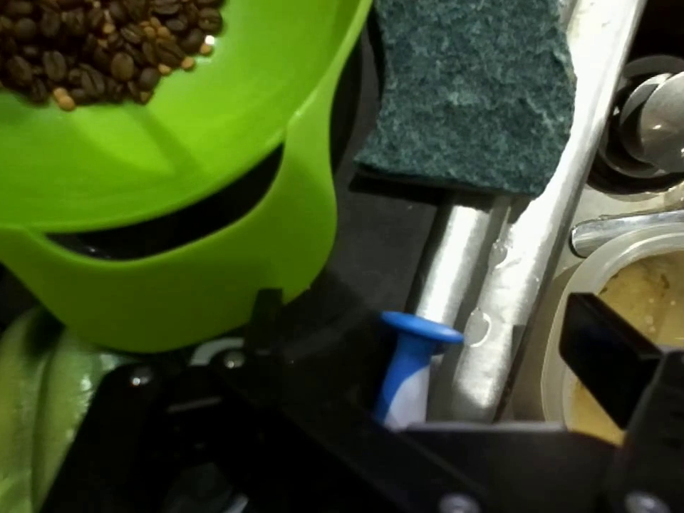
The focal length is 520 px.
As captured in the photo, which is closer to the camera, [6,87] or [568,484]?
[568,484]

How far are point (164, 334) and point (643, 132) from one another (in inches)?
10.15

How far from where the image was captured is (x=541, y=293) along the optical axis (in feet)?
0.66

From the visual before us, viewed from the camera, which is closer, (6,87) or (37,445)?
(37,445)

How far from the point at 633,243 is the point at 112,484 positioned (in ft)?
0.88

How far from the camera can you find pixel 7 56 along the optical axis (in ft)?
0.65

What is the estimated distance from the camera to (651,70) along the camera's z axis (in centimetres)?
29.5

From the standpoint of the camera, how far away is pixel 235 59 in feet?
0.66

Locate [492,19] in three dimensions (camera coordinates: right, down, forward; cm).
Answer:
(5.1, -8.1, 17.9)

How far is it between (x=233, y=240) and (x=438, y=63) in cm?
9.8

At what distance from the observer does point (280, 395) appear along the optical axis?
9.6 cm

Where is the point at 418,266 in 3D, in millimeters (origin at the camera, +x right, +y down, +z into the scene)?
(30, 4, 205)

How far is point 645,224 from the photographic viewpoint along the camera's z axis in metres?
0.32

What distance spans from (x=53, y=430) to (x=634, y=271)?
299 mm

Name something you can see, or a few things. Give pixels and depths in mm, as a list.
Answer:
- looped side handle [179,302]: 149 mm
- blue-tipped handle [404,366]: 189 mm
- green bowl [57,179]: 178 mm

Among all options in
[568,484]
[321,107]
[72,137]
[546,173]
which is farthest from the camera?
[72,137]

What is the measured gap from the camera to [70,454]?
0.09 m

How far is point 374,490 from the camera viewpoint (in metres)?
0.07
